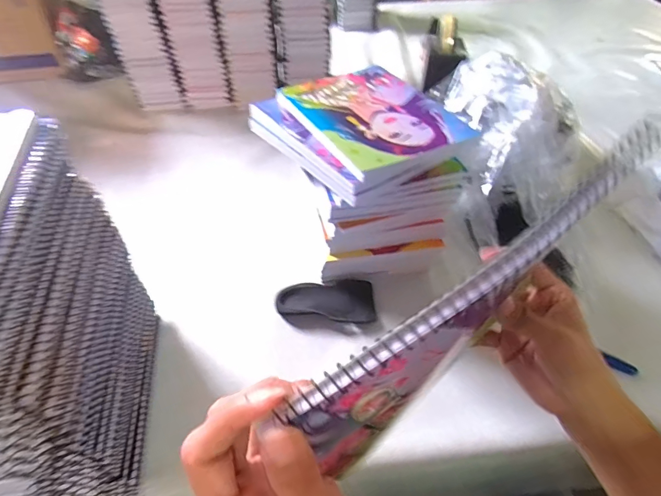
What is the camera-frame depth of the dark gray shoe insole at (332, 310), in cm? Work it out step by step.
Edge pixels: (277, 313), (375, 305)
True span across the line of sight: about 12.0 cm
Apparent span = sqrt((375 - 277)^2 + (313 - 305)^2) = 98 px
Focal length: about 410 px
Depth = focal length * true span / apparent span = 410 * 12.0 / 98 = 50.2 cm
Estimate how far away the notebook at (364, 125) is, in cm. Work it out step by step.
Edge pixels: (276, 95), (478, 137)
True span across the line of sight: about 23.1 cm
Apparent span = sqrt((478 - 276)^2 + (137 - 95)^2) = 206 px
Depth = focal length * true span / apparent span = 410 * 23.1 / 206 = 46.0 cm
